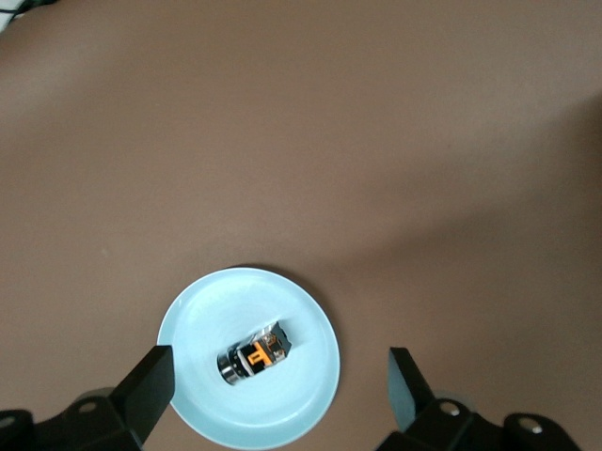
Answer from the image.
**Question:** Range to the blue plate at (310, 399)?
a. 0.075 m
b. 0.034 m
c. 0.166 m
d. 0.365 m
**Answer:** d. 0.365 m

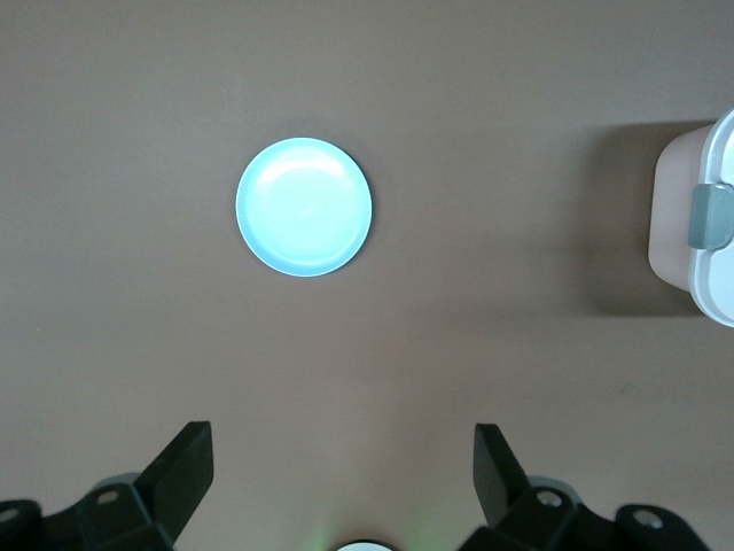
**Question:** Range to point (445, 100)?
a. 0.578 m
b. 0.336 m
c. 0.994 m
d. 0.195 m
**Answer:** a. 0.578 m

